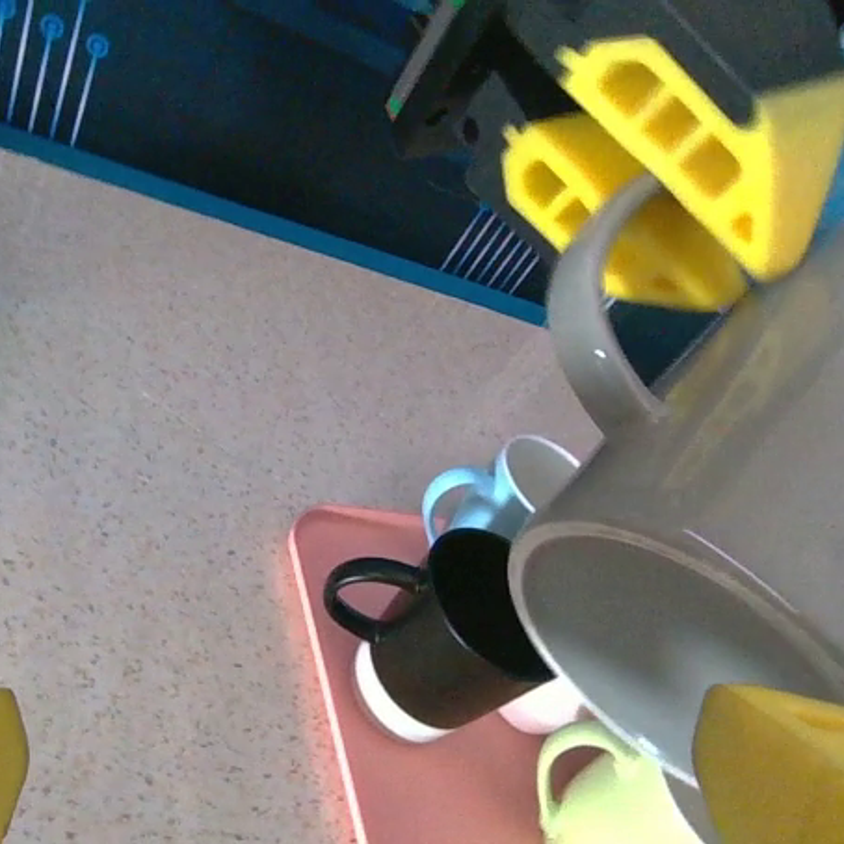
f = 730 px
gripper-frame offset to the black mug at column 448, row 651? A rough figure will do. 2 inches right; 6 inches down; 8 inches forward
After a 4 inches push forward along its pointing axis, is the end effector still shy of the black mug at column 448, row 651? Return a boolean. true
